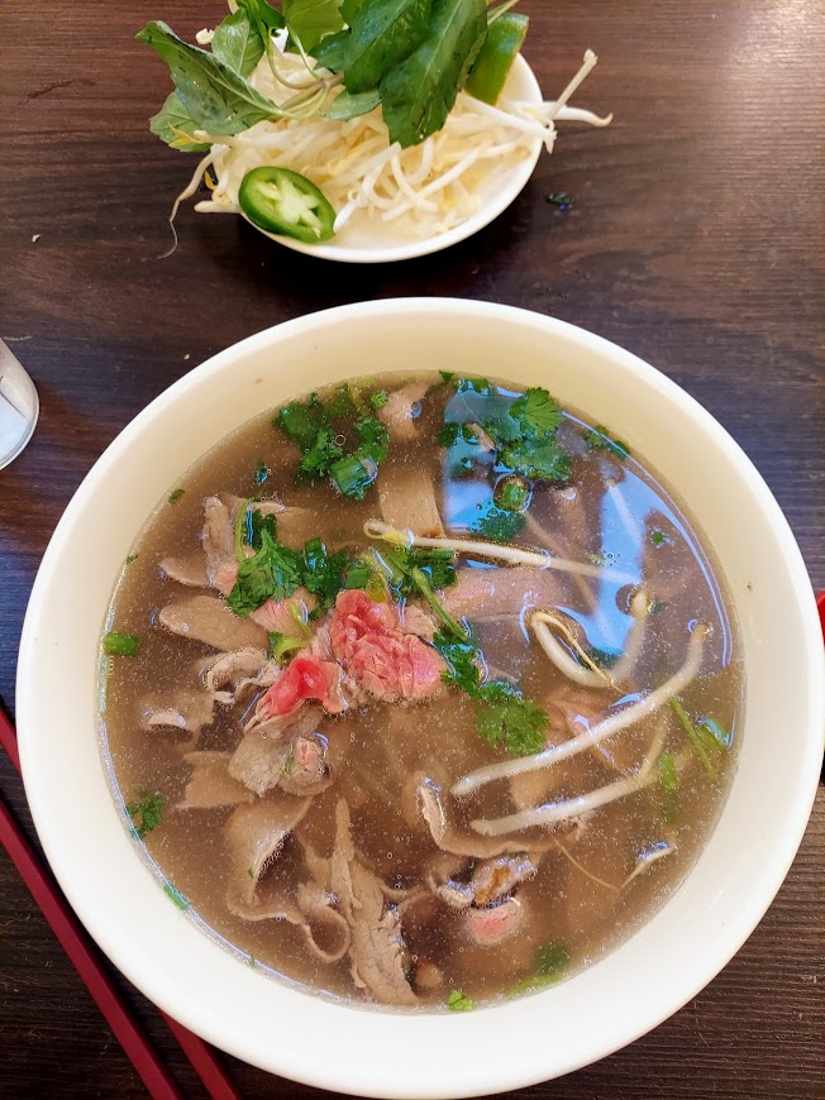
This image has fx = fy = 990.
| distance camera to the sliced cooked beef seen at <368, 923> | 27 cm |
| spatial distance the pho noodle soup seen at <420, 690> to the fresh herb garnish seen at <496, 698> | 2 cm |
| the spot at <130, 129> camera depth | 37 cm |
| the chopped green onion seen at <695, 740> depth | 28 cm |
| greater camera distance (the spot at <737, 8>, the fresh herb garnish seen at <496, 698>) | the spot at <737, 8> |
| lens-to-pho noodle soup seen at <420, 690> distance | 28 cm |
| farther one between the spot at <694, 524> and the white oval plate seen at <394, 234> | the white oval plate seen at <394, 234> |
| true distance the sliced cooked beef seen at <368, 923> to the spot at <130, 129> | 29 cm |
